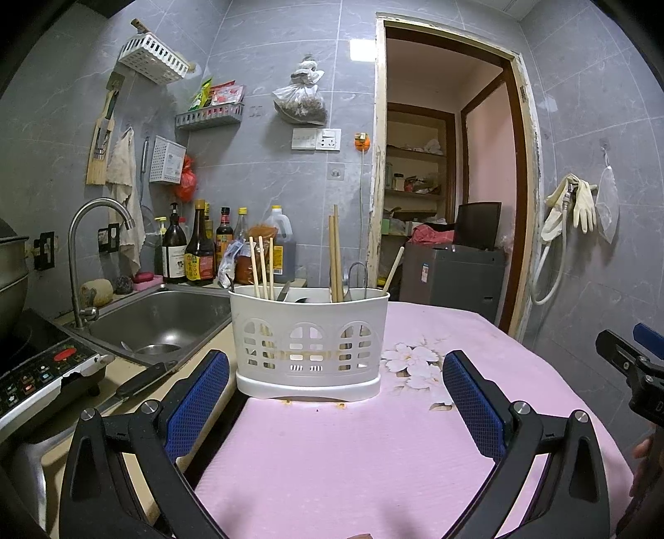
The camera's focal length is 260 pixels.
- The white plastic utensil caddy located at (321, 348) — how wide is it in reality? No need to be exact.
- 18 centimeters
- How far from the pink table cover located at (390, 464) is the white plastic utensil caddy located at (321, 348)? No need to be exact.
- 14 centimeters
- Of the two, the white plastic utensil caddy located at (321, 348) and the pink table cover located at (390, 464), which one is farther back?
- the white plastic utensil caddy
